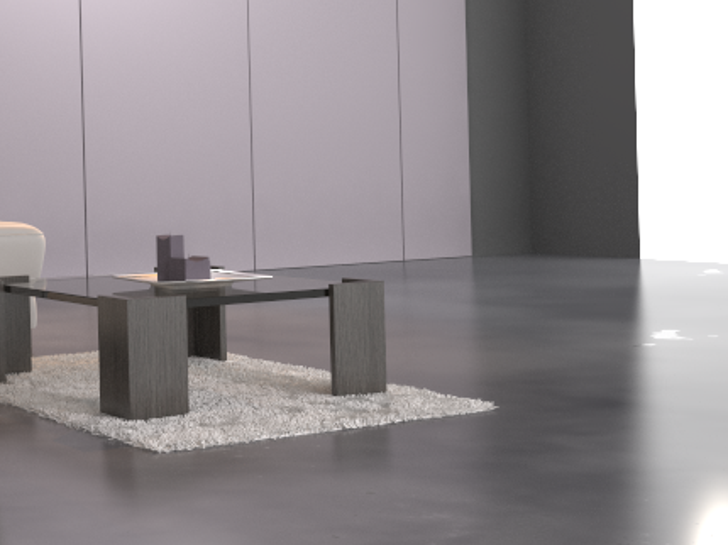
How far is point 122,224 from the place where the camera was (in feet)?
24.9

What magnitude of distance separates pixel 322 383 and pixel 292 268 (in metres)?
4.44

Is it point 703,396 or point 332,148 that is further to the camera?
point 332,148

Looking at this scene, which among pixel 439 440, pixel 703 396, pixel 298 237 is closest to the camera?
pixel 439 440

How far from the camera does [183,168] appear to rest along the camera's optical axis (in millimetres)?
7800

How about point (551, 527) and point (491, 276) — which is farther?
point (491, 276)

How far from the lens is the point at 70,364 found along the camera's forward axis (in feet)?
13.9

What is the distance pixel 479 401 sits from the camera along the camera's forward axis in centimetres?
356

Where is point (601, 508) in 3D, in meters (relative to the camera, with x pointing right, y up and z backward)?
(0.38, -0.38, -2.53)

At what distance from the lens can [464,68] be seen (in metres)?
8.88

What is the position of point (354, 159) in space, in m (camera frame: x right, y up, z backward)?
(-0.05, 0.63, -8.45)

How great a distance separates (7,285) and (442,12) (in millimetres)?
5319

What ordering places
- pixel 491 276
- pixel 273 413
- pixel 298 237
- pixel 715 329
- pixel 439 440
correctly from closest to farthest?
pixel 439 440
pixel 273 413
pixel 715 329
pixel 491 276
pixel 298 237

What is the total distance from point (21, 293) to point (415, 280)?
3.67 m

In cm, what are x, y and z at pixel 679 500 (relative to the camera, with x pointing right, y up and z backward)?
(51, -37, -259)

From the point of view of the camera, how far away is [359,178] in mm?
8468

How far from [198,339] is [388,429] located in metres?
1.26

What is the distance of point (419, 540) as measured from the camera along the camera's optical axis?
2.31 metres

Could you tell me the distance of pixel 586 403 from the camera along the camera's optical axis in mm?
3585

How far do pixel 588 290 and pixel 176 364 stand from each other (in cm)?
352

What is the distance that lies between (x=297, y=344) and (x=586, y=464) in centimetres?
200

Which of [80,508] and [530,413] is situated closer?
[80,508]

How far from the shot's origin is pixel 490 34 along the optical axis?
901 cm
